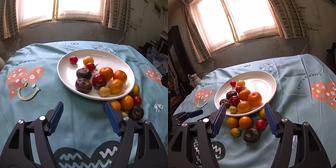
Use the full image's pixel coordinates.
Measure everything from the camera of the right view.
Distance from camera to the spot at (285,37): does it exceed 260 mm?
Yes.

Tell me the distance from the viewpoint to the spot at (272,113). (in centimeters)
8.9 cm.

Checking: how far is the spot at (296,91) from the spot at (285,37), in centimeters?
63.3 cm.

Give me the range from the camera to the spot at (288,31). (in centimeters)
56.9 cm.

